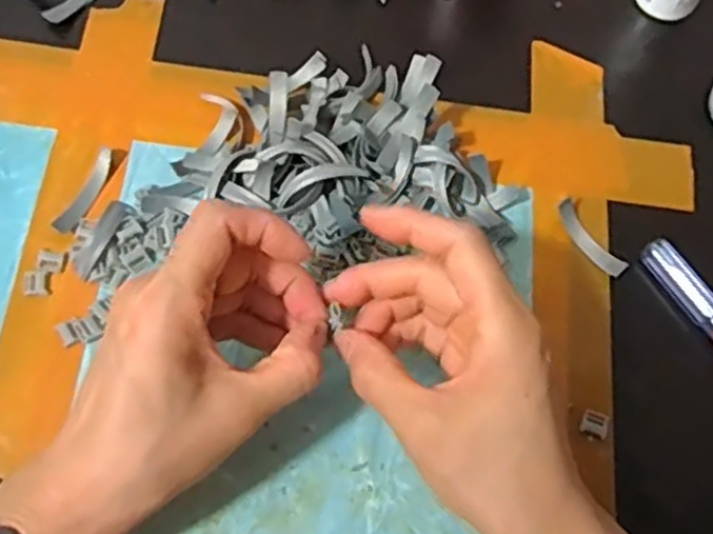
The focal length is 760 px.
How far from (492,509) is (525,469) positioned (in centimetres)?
1.9

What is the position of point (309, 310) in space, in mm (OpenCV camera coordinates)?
(-20, 18, 323)

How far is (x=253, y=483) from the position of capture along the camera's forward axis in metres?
0.350

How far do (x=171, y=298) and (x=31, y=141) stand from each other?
0.198m

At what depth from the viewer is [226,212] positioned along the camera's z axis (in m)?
0.283

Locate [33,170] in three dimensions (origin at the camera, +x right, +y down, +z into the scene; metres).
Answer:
(-0.174, -0.052, 0.411)

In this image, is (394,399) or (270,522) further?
(270,522)

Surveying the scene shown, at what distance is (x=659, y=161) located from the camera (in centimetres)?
42.8

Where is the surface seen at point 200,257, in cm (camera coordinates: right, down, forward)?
(-5.7, -0.3, 27.9)

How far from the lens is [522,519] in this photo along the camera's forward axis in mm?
278

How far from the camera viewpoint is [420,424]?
286 mm

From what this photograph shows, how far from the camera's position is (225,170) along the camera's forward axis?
40.1 centimetres

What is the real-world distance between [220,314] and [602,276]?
0.201 m

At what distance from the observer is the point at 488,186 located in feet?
1.352

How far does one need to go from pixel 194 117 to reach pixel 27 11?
0.424ft

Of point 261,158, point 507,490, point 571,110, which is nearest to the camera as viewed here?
point 507,490

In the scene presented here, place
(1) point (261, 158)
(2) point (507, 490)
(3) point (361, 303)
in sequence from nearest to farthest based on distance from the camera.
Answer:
(2) point (507, 490)
(3) point (361, 303)
(1) point (261, 158)

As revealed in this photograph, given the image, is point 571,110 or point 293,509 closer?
point 293,509

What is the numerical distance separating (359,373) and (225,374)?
54mm

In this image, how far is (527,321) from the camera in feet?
0.931

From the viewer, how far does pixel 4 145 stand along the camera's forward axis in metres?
0.415

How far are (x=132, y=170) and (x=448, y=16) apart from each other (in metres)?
0.242

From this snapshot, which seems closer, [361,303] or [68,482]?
[68,482]
